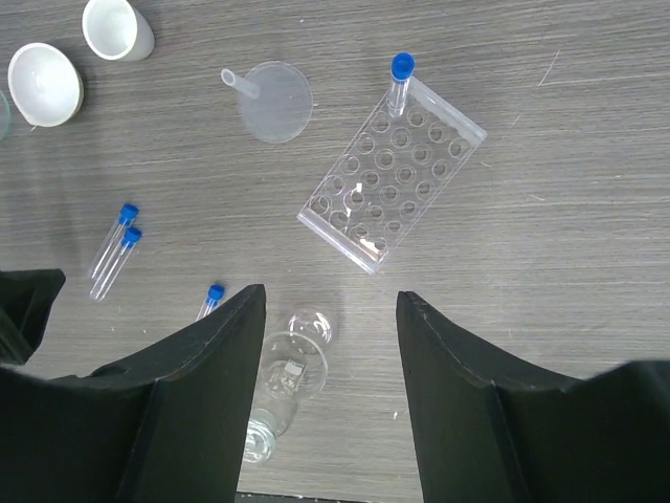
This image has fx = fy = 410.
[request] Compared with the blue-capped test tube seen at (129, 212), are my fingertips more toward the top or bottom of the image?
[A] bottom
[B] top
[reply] A
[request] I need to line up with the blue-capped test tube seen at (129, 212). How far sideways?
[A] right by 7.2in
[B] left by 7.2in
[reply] B
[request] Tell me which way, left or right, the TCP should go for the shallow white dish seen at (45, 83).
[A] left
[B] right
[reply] A
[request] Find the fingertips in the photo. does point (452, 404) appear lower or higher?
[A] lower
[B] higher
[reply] A
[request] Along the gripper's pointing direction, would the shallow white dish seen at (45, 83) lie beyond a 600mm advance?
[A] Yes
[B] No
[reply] B
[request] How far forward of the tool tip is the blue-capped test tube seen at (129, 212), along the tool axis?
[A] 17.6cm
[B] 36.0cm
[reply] A
